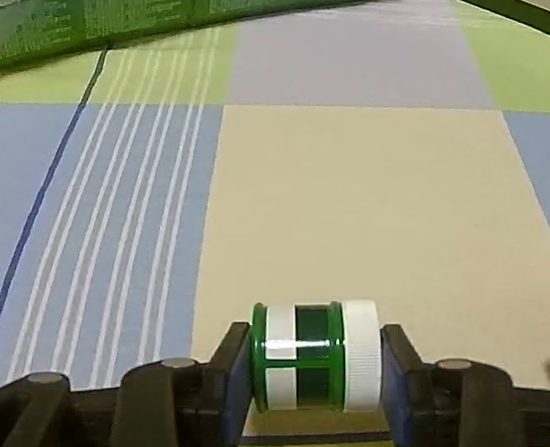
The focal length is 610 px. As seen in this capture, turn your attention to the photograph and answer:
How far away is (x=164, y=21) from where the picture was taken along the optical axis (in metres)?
0.330

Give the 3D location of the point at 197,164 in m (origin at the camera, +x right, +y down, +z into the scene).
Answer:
(-0.034, -0.025, 0.264)

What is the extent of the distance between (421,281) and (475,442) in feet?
0.494

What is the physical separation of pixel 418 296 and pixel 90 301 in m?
0.118

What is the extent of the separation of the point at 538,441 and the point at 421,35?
1.017 feet

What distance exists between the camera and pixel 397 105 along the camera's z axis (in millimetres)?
303

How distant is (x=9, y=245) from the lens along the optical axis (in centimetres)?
22.7

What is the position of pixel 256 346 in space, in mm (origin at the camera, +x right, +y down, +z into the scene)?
(-5, 29, 142)

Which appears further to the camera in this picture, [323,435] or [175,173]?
[175,173]

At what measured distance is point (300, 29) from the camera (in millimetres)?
351

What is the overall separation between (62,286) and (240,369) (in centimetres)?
11.4

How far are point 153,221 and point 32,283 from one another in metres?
0.054

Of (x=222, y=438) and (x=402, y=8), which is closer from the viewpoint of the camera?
(x=222, y=438)

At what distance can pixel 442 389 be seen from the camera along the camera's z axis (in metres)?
0.106

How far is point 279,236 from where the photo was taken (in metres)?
0.238

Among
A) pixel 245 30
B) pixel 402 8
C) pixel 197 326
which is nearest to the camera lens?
pixel 197 326

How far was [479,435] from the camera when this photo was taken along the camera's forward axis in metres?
0.078

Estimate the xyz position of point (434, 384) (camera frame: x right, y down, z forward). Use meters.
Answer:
(0.029, 0.030, 0.108)

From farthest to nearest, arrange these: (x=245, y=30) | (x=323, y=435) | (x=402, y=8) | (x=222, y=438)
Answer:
(x=402, y=8), (x=245, y=30), (x=323, y=435), (x=222, y=438)

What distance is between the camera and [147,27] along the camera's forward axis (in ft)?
1.075

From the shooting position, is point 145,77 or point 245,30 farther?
point 245,30

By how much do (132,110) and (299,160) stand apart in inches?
3.42

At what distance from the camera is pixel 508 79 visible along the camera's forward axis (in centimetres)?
32.9
